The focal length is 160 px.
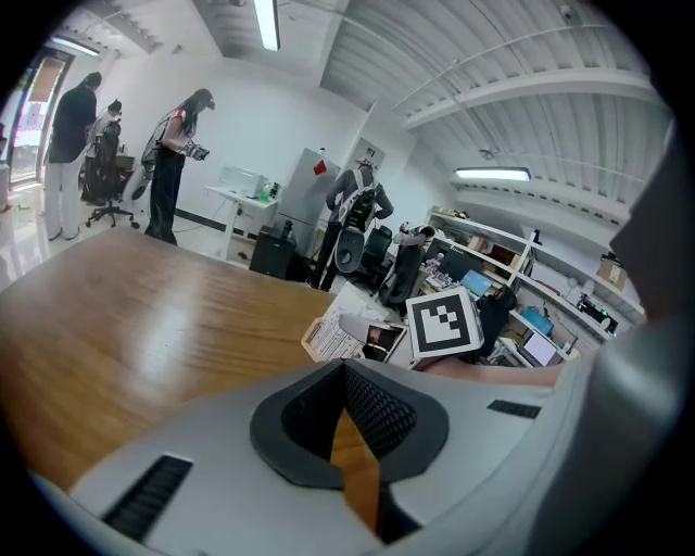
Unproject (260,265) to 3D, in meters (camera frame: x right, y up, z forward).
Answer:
(-0.927, 0.098, 1.668)

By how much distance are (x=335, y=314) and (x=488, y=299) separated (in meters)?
1.259

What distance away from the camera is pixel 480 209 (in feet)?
9.193

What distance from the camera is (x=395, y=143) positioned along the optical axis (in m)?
2.206

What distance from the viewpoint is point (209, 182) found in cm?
180.7

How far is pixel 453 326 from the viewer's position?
13.2 cm

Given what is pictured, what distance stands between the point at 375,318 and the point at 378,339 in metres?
0.053

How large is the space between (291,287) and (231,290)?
0.177m

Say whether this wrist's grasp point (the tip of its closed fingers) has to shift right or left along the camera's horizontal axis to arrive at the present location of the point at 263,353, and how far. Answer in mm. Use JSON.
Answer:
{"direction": "left", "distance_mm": 148}

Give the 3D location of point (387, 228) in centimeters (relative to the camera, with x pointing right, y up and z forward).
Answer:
(75.1, 82.8, 284.2)

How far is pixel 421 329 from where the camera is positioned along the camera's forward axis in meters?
0.146

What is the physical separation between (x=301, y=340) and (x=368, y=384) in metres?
0.256

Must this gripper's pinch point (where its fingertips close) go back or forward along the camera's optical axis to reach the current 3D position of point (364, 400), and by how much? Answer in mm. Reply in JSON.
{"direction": "back", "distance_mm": 33}

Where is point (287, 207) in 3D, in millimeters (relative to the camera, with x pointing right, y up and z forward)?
(-705, 811, 1854)

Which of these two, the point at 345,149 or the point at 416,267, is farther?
the point at 345,149

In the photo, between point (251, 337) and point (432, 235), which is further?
point (432, 235)

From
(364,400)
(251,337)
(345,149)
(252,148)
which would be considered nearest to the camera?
(364,400)

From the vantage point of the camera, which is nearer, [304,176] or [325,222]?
[304,176]

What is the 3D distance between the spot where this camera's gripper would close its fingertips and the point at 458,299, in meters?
0.108

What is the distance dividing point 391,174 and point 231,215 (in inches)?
95.04

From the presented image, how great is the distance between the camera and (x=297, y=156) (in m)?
2.066

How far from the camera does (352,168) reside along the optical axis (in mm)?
2213

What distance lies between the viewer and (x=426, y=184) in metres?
2.803

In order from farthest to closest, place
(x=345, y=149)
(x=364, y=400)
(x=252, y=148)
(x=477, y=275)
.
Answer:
(x=345, y=149), (x=252, y=148), (x=477, y=275), (x=364, y=400)

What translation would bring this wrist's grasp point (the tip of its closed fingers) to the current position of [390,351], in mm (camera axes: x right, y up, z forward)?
(40, -29, 52)

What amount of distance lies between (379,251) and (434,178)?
6.396 feet

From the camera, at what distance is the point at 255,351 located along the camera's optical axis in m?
0.242
